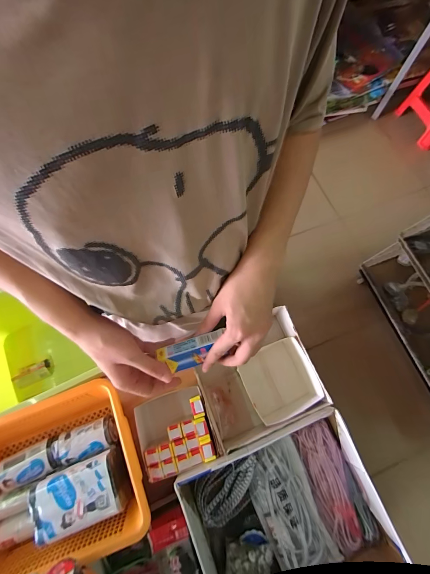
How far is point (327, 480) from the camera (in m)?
0.590
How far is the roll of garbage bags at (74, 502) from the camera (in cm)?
54.8
